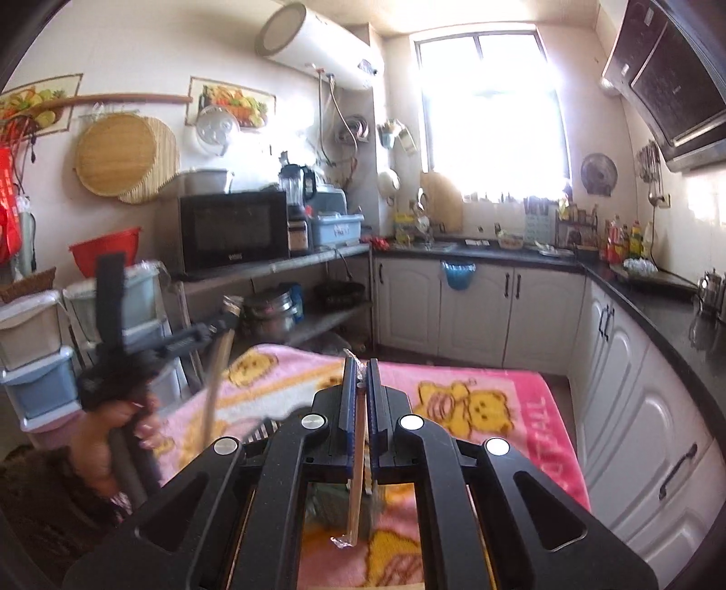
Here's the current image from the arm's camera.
> Which is nearer to us in this shot, the point at 254,417 or the point at 251,383?
The point at 254,417, by the look of it.
> Which is nearer to us in this shot, the point at 255,289 or the point at 401,445?
The point at 401,445, by the look of it.
> Which is nearer to us in this shot, the point at 214,128 or the point at 457,117?
The point at 214,128, by the look of it.
> Tell me the distance from the viewpoint to the point at 363,261. I need it in cm.
It's 172.7 cm away.
